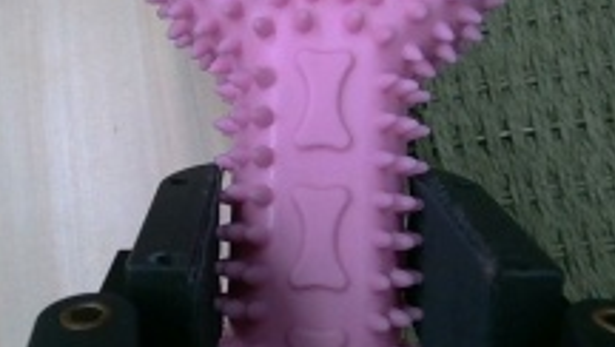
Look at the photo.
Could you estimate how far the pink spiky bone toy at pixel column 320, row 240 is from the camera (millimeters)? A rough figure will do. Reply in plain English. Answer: The distance between the camera and the pink spiky bone toy at pixel column 320, row 240 comes out to 78 millimeters.
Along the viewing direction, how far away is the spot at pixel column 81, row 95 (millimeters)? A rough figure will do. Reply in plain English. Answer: The photo places the spot at pixel column 81, row 95 at a depth of 277 millimeters.
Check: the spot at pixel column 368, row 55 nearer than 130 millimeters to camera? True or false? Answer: True.
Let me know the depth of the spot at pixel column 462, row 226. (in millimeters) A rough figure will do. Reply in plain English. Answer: The spot at pixel column 462, row 226 is at a depth of 75 millimeters.
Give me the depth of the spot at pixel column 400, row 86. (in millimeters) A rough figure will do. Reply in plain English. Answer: The spot at pixel column 400, row 86 appears at a camera distance of 81 millimeters.
